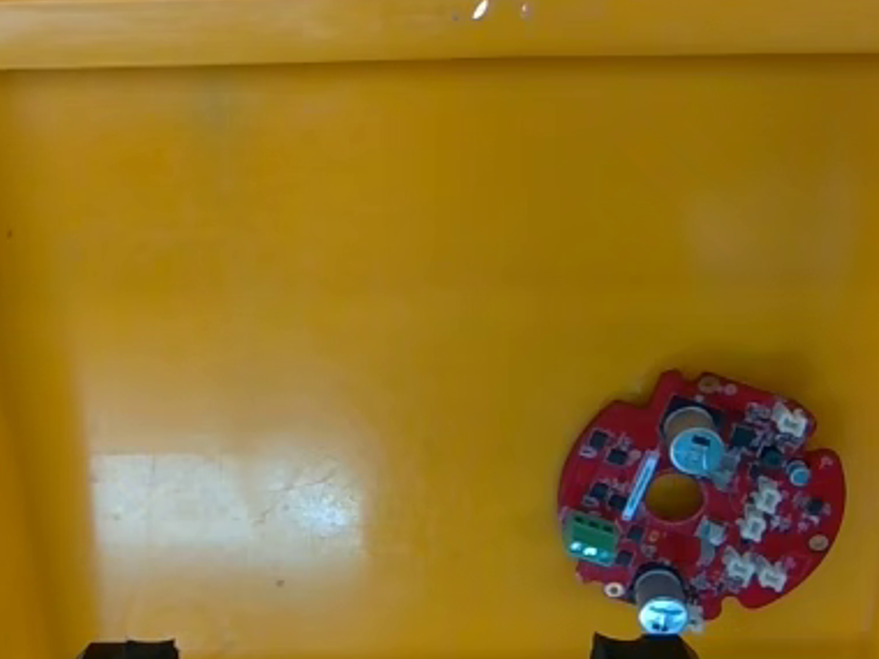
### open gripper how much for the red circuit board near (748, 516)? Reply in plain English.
The red circuit board near (748, 516): about 89 mm.

